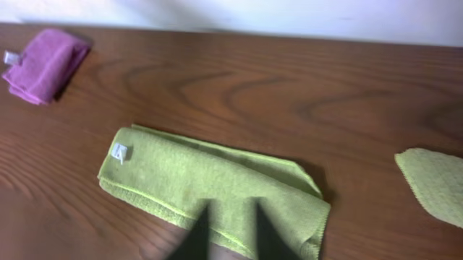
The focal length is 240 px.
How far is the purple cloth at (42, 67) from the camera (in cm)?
46.8
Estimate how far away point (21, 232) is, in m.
0.40
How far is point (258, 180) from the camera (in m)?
0.27
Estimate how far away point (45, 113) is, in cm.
46.7
